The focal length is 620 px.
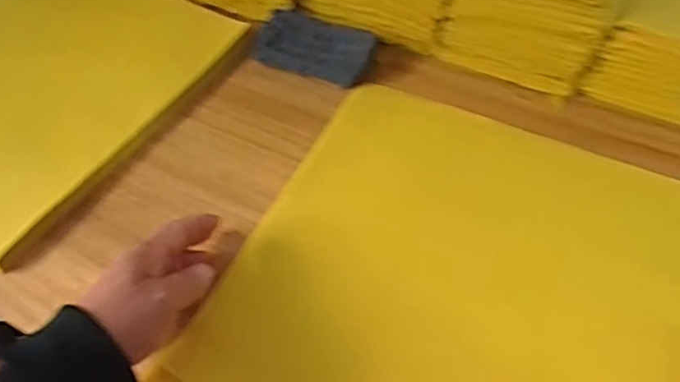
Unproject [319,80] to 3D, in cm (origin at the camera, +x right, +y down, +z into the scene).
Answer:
(-1.8, -9.7, 54.5)

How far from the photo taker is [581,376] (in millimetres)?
398

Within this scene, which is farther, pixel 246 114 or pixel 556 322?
pixel 246 114

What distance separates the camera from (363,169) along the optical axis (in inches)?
18.68

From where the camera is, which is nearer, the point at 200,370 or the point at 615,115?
the point at 200,370

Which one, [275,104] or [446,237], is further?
[275,104]

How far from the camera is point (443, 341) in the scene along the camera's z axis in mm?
424

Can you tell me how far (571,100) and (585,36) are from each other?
0.214 ft

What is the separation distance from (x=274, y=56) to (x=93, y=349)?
0.33 meters

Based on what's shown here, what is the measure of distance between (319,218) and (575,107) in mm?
236

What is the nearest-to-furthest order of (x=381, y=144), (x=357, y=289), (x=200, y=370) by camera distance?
1. (x=200, y=370)
2. (x=357, y=289)
3. (x=381, y=144)

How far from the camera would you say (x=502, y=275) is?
440 millimetres

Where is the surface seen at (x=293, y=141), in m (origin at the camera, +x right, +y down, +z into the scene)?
(-0.038, -0.041, 0.513)

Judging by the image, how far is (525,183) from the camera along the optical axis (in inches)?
18.48

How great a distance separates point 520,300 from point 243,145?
9.71 inches

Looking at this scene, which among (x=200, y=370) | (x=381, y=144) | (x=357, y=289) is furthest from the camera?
(x=381, y=144)

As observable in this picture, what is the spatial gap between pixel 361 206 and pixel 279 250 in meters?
0.07

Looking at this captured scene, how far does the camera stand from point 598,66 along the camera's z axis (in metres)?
0.50

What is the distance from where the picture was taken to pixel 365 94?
0.53 m

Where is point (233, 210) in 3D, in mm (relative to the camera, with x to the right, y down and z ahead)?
(-82, 15, 472)

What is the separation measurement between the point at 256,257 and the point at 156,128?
0.521 ft

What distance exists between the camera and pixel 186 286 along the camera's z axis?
35.8cm

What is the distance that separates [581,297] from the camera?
424mm
